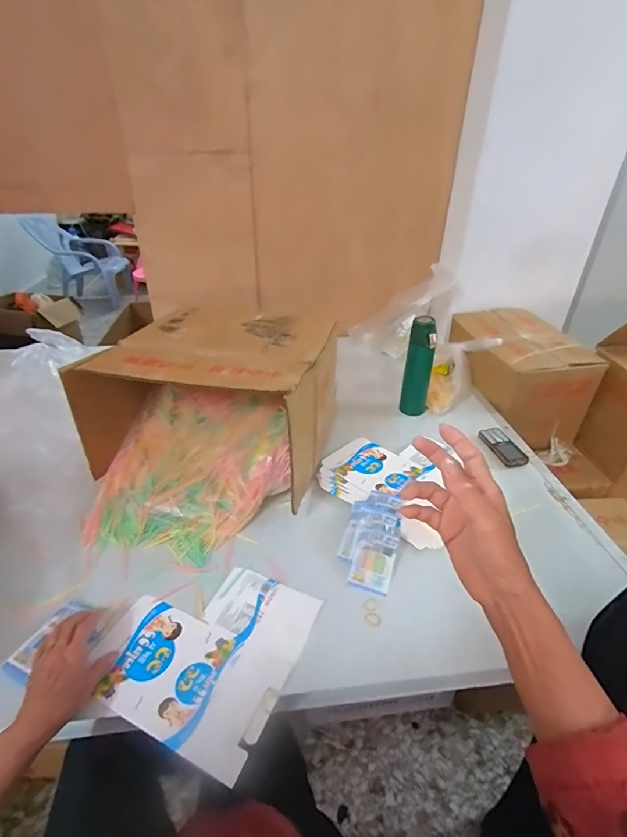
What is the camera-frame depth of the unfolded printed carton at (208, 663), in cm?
57.9
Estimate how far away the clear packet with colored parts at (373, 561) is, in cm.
67.1
